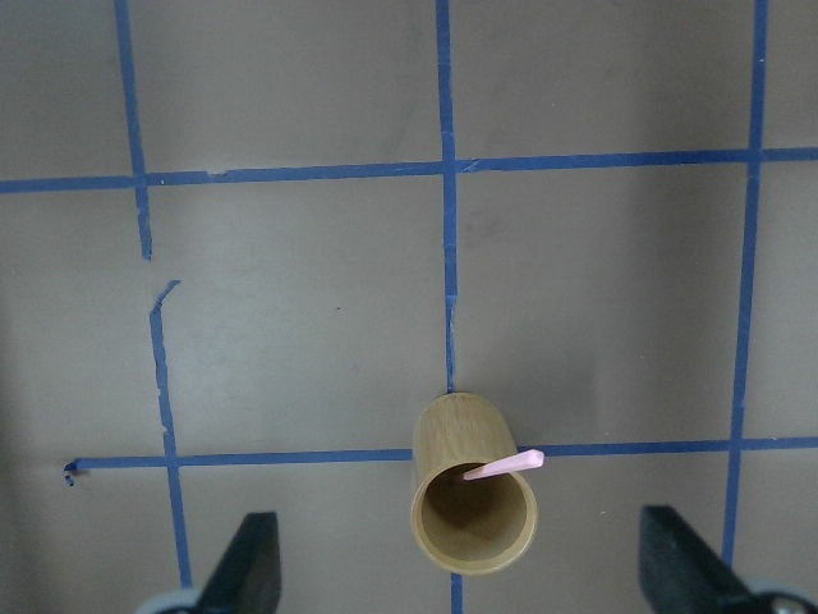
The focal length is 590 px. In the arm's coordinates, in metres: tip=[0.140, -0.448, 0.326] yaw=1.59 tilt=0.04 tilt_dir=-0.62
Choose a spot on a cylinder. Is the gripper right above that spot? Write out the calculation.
Cylinder: at (476, 525)
Spot straight below the gripper: (436, 328)
Offset right in the image ~ 0.025 m
Offset up in the image ~ -0.131 m
Image right, in the arm's axes = (cos(yaw), sin(yaw)) = (cos(1.59), sin(1.59)) = (-0.019, 1.000)
Image up, in the arm's axes = (-sin(yaw), cos(yaw)) = (-1.000, -0.019)
Move = offset right * image right + offset up * image up = 0.025 * (-0.019, 1.000) + (-0.131) * (-1.000, -0.019) = (0.131, 0.027) m
Goal = tip + move = (0.140, -0.448) + (0.131, 0.027) = (0.271, -0.421) m
Length of the move = sqrt(0.131**2 + 0.027**2) = 0.134 m
Lined up (within 0.02 m)? 0.134 >= 0.02, so no
